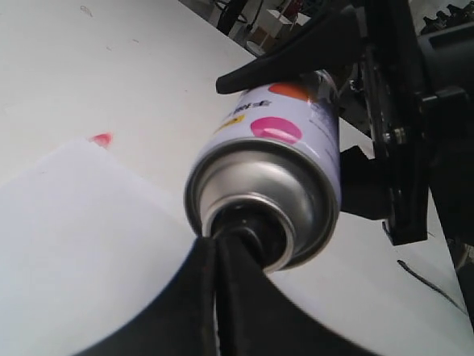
What move in the plane perpendicular to the gripper's axis makes the tool tip face the dome seen at (280, 173) head-on in cm? Round it. Return JSON. Use signs: + is right and down.
Answer: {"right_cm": 2, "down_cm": -3}
Is the black nozzle seen at (263, 229) within a radius of 4.2 centimetres around the gripper fingertips? Return JSON.
Answer: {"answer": true}
If we only count the gripper's forward direction, how far is the dome seen at (280, 173) from the fingertips in cm? Round it. Return JSON.
Answer: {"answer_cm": 2}
